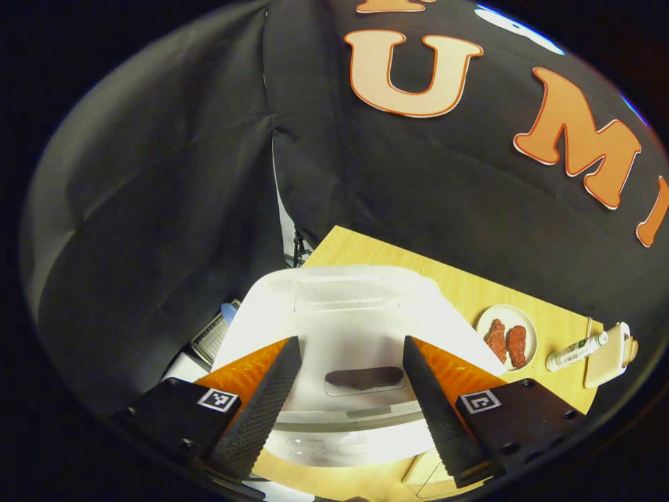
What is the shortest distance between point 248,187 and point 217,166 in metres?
0.171

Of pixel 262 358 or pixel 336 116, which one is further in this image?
pixel 336 116

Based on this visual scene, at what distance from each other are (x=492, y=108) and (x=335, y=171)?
527 millimetres

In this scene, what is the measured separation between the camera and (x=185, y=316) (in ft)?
2.179

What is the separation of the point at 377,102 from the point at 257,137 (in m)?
0.400

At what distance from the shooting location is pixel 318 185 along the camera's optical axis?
0.793 meters

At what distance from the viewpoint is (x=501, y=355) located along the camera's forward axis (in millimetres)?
332

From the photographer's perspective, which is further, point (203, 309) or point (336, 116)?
point (203, 309)

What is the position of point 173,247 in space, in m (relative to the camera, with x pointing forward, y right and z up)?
(0.528, -0.471, 0.015)

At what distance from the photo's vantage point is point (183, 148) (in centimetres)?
41.6

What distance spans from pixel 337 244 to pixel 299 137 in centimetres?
43.3

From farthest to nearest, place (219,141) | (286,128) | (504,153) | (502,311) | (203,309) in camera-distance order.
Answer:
(203,309) → (286,128) → (219,141) → (502,311) → (504,153)

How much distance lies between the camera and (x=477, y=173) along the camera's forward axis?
16.40 inches

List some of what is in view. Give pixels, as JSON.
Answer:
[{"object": "dark button", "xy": [364, 377]}, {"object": "rice cooker", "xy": [338, 300]}]

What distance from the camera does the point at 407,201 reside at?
0.600 metres

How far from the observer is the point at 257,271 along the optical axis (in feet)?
3.390

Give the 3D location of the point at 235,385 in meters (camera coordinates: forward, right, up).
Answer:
(0.087, -0.053, -0.078)

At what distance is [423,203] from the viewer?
0.571 m
